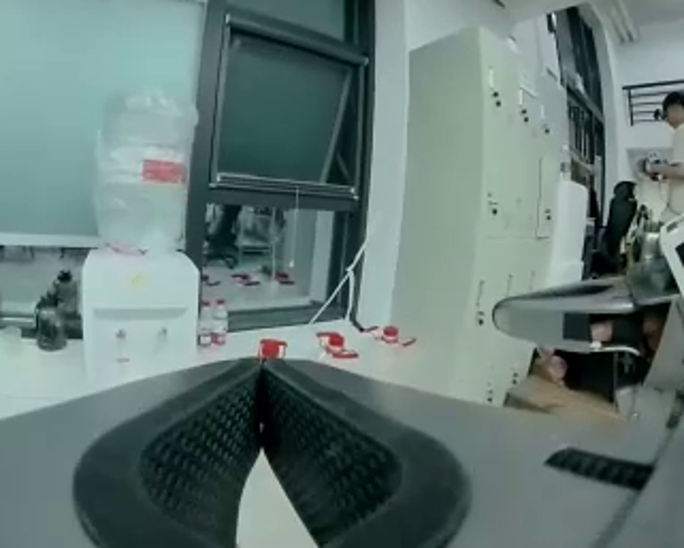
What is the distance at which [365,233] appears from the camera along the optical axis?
180.6 centimetres

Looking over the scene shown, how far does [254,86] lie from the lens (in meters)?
1.340

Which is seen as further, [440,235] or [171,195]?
[440,235]

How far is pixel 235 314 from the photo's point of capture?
162.1 centimetres

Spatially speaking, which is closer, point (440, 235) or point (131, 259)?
point (131, 259)

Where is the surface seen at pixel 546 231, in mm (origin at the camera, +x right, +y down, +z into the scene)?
(1128, -185, 1718)

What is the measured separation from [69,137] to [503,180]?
1853 millimetres

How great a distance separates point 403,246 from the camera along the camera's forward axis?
5.277 ft

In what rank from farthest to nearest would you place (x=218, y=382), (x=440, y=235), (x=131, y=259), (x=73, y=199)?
(x=440, y=235)
(x=73, y=199)
(x=131, y=259)
(x=218, y=382)

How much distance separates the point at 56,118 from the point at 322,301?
1734mm

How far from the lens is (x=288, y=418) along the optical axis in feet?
0.338

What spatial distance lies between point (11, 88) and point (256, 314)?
5.194ft

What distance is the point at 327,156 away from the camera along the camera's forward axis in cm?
171.5

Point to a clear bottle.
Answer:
(143, 160)

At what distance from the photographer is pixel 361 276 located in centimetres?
185.9

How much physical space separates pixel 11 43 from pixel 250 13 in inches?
43.43

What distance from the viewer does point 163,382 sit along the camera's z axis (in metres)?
0.090

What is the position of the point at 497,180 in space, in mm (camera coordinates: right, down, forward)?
(665, -362, 1313)
